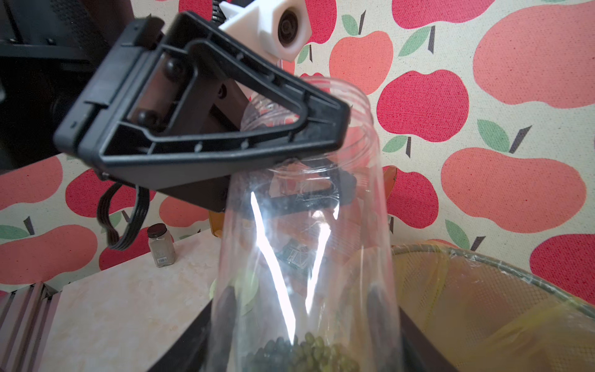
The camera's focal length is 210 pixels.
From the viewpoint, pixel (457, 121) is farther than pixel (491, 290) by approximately 18.6 cm.
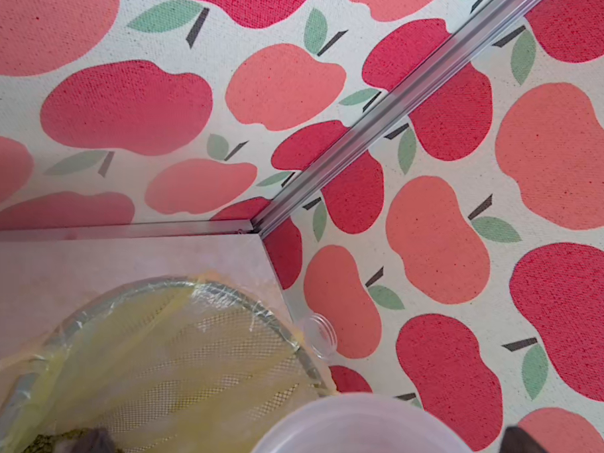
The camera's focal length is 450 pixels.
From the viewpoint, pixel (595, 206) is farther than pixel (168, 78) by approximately 9.2 cm.
